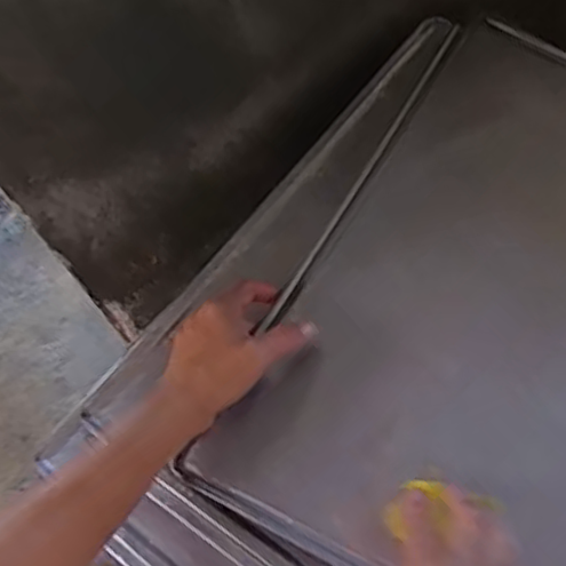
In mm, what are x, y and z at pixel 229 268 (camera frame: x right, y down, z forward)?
(-40, -10, 580)

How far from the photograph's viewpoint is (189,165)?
2.050 ft

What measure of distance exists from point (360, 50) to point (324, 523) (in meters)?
0.406

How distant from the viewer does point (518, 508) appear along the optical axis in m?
0.453

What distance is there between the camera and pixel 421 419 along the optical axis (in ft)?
1.596

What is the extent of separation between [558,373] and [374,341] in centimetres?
13.5

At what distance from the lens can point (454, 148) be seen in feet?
1.923

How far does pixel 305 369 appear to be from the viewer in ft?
1.689

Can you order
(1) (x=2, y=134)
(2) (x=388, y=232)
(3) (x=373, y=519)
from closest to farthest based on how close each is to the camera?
(3) (x=373, y=519)
(1) (x=2, y=134)
(2) (x=388, y=232)

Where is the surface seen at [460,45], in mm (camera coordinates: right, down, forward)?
(149, -196, 625)

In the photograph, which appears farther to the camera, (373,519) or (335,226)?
(335,226)

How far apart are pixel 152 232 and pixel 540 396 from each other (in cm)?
35.0

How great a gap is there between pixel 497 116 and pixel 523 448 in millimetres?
272

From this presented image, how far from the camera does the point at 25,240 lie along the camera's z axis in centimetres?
169.3

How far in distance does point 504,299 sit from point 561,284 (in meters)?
0.045

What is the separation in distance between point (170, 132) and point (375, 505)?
1.059 ft

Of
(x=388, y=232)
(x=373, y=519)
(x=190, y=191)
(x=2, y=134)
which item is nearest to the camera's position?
(x=373, y=519)

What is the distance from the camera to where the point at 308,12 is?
1.945 feet

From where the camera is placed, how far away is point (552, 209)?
21.59 inches

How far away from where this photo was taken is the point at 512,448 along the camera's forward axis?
47.5 cm

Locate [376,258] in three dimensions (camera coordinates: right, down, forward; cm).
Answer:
(7.1, -1.8, 55.1)

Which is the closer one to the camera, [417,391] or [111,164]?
[417,391]
